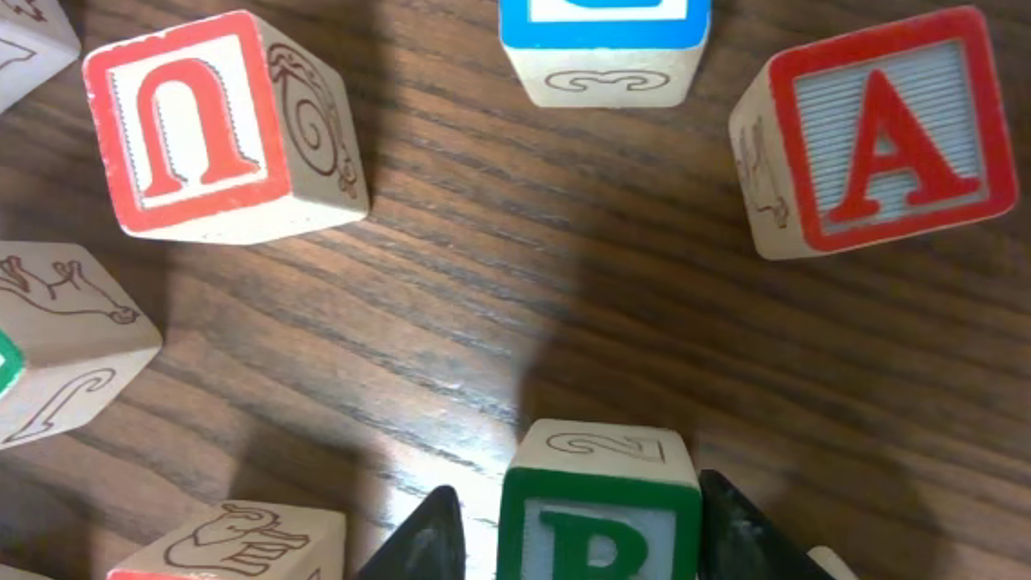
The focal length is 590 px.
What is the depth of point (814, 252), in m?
0.084
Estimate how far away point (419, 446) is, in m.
0.122
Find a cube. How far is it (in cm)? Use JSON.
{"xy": [220, 109], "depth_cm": 9.0}
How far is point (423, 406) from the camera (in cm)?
12.1
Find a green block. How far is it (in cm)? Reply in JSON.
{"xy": [602, 497], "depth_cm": 8.7}
